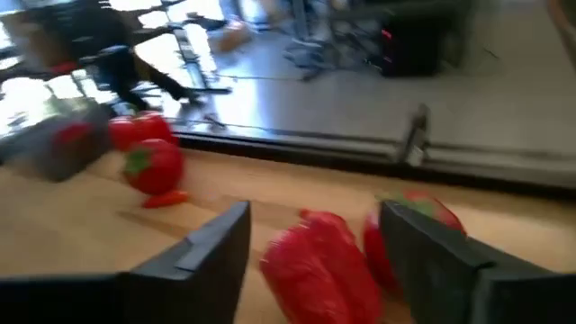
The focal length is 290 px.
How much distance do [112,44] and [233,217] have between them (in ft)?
8.297

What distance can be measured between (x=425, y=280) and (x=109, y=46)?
2.558 metres

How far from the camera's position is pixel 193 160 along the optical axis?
0.421m

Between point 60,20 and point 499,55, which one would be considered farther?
point 499,55

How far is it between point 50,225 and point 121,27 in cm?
223.4

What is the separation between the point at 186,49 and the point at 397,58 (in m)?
2.183

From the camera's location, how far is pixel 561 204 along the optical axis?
23.6 cm

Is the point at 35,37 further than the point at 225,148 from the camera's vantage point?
Yes

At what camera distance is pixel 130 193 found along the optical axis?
384 millimetres

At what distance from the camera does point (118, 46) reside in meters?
2.108

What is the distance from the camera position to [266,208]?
0.307m

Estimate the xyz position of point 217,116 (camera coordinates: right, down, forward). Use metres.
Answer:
(-0.746, -0.454, 2.827)

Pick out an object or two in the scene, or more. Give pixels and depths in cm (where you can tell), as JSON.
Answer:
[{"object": "round red fruit", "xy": [378, 255]}, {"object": "red bell pepper", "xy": [315, 271], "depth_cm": 17.3}]

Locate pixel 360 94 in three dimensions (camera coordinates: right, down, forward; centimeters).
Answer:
(56.7, -58.6, 249.6)

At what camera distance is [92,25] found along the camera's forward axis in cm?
196.9

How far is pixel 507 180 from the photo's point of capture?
0.824 feet

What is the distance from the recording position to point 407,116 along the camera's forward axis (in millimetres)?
2052

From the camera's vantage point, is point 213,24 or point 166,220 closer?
point 166,220
